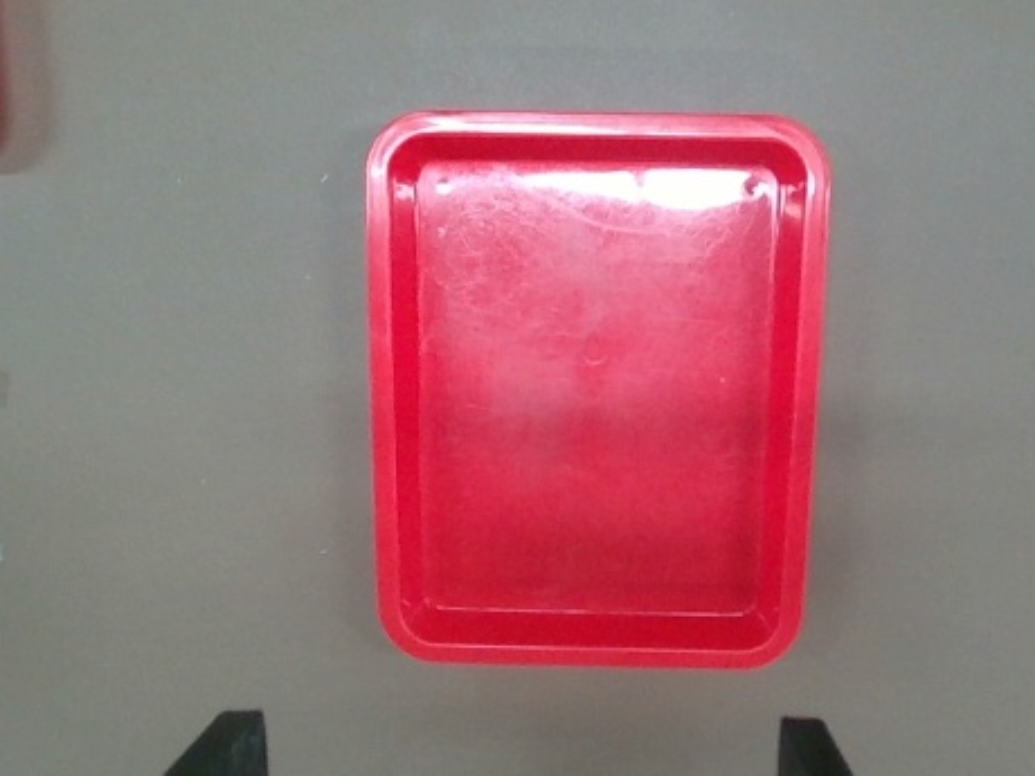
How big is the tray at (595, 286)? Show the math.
Physical size ~ 32.6 cm
Edges: (593, 661), (599, 115)
Size in pixels = sqrt((599 - 593)**2 + (661 - 115)**2) = 546 px
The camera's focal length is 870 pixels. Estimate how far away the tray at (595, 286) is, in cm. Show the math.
Depth = focal length * physical size / size in pixels = 870 * 32.6 / 546 = 51.9 cm
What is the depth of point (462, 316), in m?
0.535
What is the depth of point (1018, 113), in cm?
50.5
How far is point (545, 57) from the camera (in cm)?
50.6
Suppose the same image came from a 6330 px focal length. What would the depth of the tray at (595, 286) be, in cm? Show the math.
Depth = focal length * physical size / size in pixels = 6330 * 32.6 / 546 = 377.9 cm
